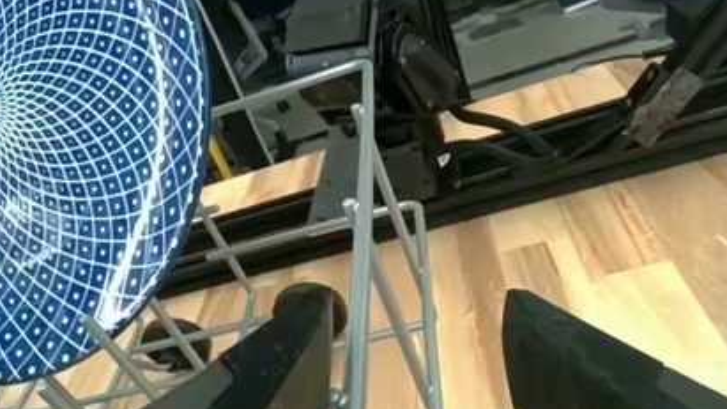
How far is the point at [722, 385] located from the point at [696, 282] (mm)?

around 61 mm

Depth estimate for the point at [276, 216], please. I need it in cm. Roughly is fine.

around 47 cm

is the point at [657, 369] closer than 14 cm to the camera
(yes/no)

yes

